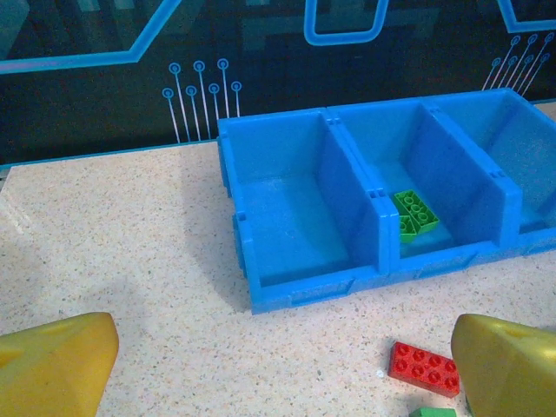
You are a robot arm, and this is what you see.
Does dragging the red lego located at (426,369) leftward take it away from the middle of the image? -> no
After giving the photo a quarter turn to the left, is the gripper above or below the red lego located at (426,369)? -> below
